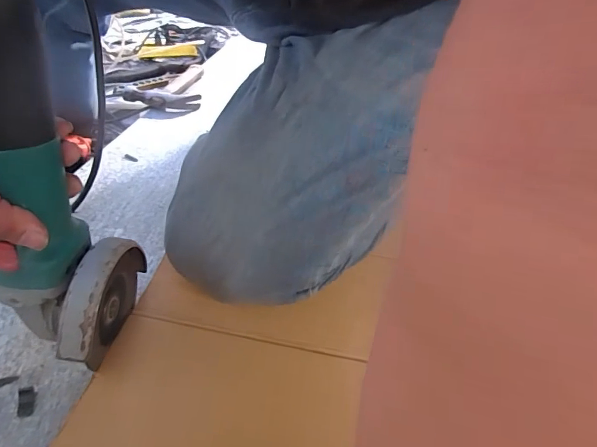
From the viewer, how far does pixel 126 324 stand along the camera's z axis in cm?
36.5

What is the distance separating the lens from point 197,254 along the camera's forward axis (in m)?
0.335

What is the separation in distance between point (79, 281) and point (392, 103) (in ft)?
0.867

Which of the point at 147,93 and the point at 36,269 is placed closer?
the point at 36,269

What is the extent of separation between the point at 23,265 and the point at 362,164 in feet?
0.837

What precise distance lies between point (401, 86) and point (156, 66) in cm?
103.9

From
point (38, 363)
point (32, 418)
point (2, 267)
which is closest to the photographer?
point (2, 267)

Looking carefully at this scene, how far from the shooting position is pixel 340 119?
321mm

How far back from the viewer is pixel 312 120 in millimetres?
322

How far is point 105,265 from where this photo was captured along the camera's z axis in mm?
304

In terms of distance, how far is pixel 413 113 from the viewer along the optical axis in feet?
1.081

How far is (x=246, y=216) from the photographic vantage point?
0.323 metres

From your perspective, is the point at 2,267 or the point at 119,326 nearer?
the point at 2,267

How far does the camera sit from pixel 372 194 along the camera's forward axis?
1.112 ft

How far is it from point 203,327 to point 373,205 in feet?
0.606

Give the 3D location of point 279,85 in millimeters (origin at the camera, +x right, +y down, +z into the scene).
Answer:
(-16, -116, 346)

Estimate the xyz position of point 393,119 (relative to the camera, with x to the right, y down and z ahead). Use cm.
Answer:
(7.2, -8.0, 32.3)

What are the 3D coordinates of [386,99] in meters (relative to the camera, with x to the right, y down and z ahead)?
(0.067, -0.095, 0.323)

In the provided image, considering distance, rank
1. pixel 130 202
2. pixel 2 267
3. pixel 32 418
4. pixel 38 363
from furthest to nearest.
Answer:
pixel 130 202 → pixel 38 363 → pixel 32 418 → pixel 2 267

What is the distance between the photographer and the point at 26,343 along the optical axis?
35.9cm

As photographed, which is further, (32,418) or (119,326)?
(119,326)

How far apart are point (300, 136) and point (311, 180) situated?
35mm
